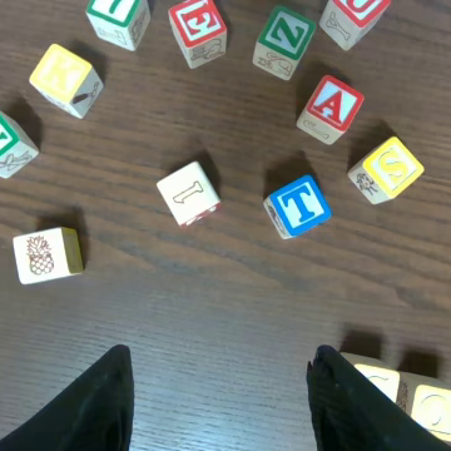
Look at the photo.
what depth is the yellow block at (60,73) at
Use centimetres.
The yellow block at (60,73) sits about 25.7 centimetres away.

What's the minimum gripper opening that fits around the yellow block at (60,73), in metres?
That'd be about 0.029 metres.

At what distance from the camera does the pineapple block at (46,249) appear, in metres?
It's roughly 0.247 metres from the lens.

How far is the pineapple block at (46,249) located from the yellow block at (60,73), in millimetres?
Best guess: 112 millimetres.

